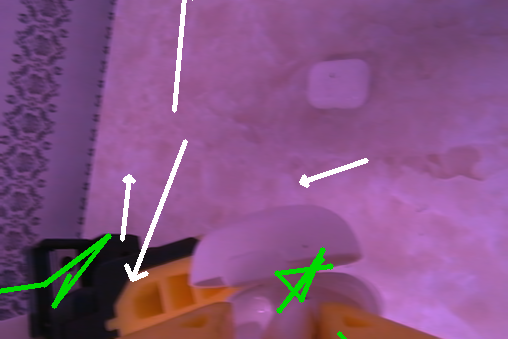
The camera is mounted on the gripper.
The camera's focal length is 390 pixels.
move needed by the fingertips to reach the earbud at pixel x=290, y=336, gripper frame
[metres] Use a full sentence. To bring the fingertips to the earbud at pixel x=290, y=336, the gripper must move 0.004 m to the right, 0.000 m down and 0.004 m back.
